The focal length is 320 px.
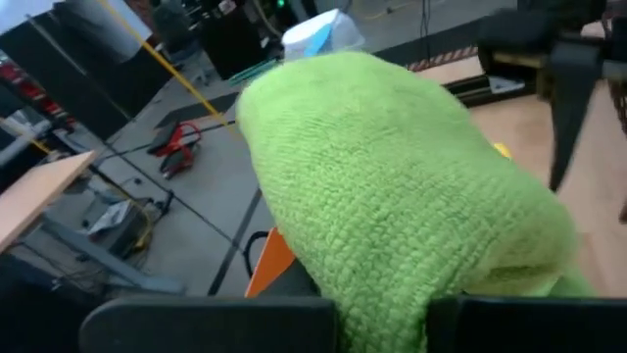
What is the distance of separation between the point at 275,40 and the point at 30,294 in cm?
441.8

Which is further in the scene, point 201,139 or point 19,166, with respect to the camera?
point 201,139

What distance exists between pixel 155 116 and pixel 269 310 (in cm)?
588.2

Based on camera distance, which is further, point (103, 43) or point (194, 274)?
point (103, 43)

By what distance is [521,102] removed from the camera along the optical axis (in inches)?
21.76

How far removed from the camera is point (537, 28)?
7.47 inches

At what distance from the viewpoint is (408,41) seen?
121.67 inches

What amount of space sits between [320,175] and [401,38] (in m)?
3.523

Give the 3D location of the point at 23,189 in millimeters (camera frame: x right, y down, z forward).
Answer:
(-1533, 51, 1642)

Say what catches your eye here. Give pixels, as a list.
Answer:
- bunched cloth [393, 186]

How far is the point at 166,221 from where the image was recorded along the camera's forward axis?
8.846 feet

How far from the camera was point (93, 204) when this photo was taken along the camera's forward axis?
3214mm

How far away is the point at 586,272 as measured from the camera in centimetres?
33.9

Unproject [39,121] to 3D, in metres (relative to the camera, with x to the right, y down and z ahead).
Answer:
(-1.910, -0.407, 2.168)

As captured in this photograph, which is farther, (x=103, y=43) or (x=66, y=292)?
(x=103, y=43)

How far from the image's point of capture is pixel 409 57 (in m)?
2.886

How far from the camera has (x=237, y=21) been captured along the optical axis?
439.9 centimetres

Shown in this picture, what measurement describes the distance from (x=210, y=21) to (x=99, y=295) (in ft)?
12.211
